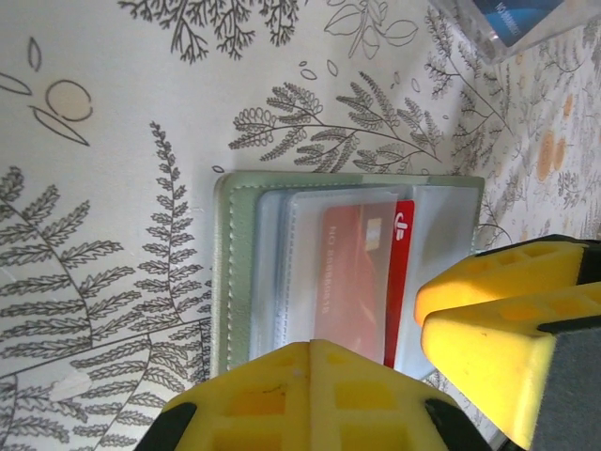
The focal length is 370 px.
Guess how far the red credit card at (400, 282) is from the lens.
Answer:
14.5 centimetres
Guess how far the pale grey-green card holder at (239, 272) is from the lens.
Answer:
9.3 centimetres
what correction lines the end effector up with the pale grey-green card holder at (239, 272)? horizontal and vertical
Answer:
1.8 centimetres left, 2.1 centimetres up
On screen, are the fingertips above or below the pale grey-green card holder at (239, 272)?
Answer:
below
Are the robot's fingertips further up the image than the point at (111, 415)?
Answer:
yes
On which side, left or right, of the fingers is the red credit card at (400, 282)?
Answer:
right
